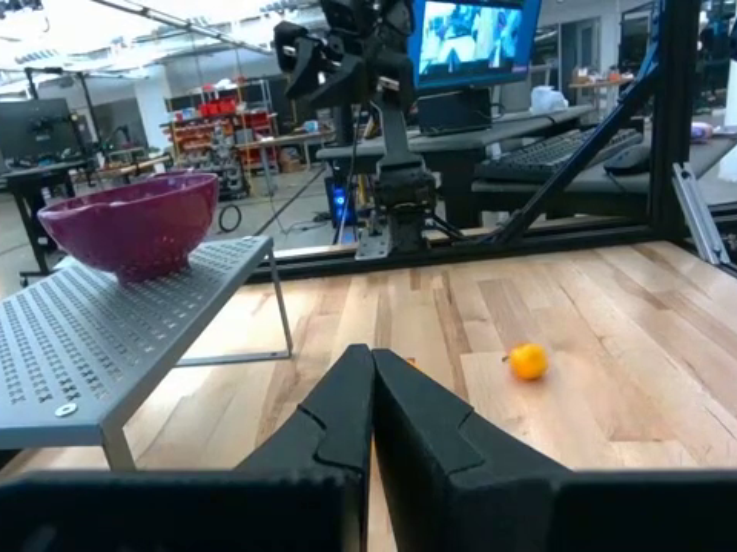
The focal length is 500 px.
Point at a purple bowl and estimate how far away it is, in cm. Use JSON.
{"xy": [131, 229], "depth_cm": 38.9}
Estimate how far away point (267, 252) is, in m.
0.50
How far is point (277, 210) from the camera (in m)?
3.82
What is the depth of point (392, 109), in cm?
66.5
